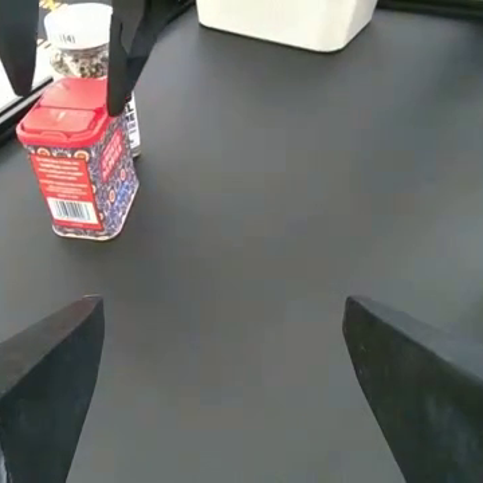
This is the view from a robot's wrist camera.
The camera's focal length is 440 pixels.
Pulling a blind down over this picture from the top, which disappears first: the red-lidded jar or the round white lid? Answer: the round white lid
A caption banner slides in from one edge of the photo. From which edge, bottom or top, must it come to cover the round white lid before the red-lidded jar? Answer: top
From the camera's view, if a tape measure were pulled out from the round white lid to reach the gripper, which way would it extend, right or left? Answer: right
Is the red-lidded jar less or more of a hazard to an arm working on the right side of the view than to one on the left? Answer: less
